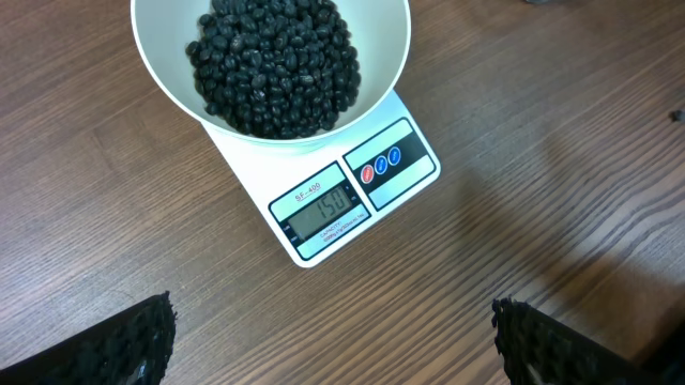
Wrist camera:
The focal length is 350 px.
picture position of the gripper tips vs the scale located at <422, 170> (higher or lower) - lower
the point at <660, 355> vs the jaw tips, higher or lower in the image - lower
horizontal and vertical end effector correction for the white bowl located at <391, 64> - right by 1 inch and up by 2 inches
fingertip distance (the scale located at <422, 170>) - 9 inches
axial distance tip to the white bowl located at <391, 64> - 7 inches
